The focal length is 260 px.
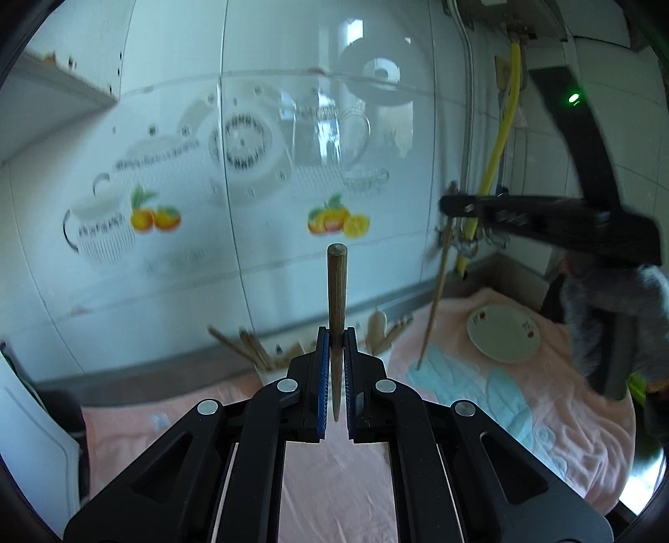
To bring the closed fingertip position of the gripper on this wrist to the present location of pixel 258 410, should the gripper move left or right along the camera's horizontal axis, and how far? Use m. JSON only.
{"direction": "left", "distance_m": 0.022}

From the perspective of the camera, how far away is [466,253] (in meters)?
0.434

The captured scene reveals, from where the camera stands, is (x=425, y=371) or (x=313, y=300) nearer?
(x=313, y=300)

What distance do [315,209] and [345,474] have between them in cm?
37.0

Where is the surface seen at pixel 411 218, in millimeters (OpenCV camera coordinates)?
(128, -89, 422)

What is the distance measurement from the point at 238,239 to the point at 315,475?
0.335 meters

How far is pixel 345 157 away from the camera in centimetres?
32.2

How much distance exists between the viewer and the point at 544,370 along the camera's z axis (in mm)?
382

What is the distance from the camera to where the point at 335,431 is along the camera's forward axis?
0.339 metres

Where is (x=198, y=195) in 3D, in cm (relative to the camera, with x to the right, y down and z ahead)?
(-15.9, -8.6, 25.6)

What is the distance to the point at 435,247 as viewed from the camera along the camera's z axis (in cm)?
48.6

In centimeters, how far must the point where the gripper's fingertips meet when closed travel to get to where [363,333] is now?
27.4

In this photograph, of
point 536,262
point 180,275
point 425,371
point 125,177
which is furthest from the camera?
point 536,262

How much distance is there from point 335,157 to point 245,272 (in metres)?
0.192

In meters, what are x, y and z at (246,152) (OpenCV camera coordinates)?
(-0.104, -0.136, 0.262)

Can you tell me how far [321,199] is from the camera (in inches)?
13.11

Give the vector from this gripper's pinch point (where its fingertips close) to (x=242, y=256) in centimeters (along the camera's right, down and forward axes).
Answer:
(-12.0, -5.2, 18.4)

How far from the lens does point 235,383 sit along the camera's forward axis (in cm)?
34.3

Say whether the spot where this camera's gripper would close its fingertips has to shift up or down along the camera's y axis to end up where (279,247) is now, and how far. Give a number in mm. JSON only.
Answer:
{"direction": "up", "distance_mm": 65}

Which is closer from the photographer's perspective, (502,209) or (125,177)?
(502,209)

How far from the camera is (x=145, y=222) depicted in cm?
23.5

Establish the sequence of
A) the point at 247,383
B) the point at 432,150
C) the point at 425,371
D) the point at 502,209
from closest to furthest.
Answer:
the point at 502,209, the point at 247,383, the point at 432,150, the point at 425,371

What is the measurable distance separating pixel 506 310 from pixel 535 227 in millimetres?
548

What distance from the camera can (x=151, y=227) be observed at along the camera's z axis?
0.791 feet

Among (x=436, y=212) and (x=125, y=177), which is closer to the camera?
(x=125, y=177)

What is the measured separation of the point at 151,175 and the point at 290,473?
0.416 metres

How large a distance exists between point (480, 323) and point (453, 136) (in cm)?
40.8
